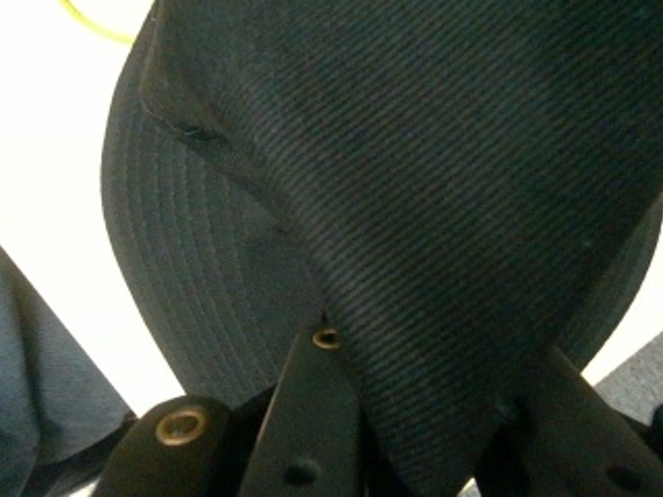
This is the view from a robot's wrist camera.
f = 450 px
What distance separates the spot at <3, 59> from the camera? Approx. 34.3 centimeters
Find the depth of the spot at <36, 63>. Approx. 34.2 centimeters
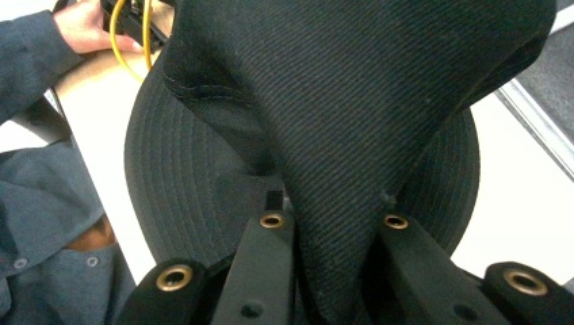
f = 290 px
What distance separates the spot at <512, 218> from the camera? Approx. 41.1 centimeters
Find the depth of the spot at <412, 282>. Approx. 5.7 centimeters
